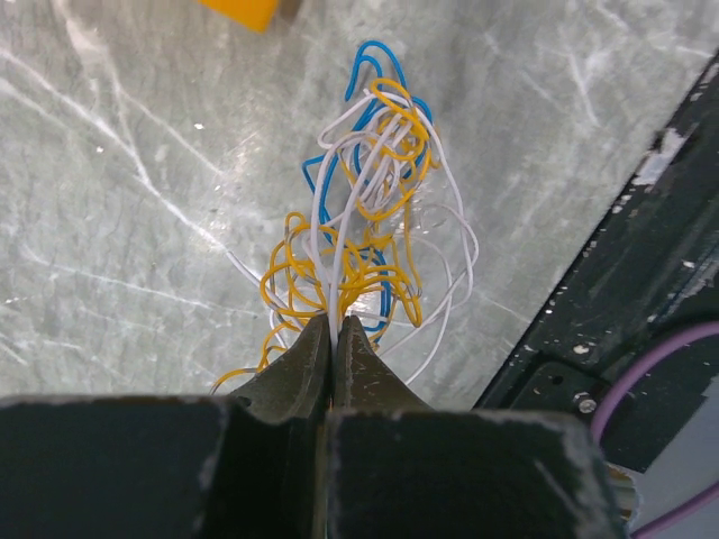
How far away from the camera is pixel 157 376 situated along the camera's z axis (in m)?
0.26

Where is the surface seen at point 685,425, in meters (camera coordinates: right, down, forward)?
(0.207, 0.097, 0.275)

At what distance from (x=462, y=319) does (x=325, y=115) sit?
13.2 centimetres

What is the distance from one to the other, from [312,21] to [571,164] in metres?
0.14

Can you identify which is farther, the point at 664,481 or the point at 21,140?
the point at 664,481

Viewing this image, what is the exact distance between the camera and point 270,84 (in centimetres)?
20.3

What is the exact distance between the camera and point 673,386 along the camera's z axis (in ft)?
0.86

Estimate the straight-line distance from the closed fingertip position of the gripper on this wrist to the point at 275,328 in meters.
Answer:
0.10

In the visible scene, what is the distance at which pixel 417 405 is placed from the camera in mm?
76

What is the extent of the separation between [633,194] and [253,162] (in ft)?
0.64

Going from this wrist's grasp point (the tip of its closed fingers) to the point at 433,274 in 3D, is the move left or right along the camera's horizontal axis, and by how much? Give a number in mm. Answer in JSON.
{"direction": "right", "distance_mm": 47}

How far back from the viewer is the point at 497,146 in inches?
8.52

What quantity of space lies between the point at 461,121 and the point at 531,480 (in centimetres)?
20.5

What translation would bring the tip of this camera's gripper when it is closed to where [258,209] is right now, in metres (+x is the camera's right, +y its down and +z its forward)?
(-0.044, -0.050, 0.074)

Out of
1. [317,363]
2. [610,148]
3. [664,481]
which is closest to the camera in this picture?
[317,363]

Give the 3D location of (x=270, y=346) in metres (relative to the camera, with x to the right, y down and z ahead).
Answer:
(-0.050, 0.042, 0.250)

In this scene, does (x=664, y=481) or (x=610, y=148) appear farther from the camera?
(x=664, y=481)

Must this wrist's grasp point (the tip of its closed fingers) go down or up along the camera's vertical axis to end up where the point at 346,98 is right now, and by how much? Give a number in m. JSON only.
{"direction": "up", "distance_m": 0.099}

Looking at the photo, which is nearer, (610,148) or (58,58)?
(58,58)

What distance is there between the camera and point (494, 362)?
0.26 m

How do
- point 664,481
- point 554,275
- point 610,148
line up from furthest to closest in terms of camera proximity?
1. point 664,481
2. point 554,275
3. point 610,148

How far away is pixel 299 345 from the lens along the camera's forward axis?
112 millimetres

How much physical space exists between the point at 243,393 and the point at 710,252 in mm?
265

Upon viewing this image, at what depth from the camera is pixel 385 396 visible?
8.1 centimetres

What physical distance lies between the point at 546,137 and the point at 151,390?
25.8 cm

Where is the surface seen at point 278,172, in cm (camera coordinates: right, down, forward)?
(-3.9, -4.9, 21.7)

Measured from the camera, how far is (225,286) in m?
0.24
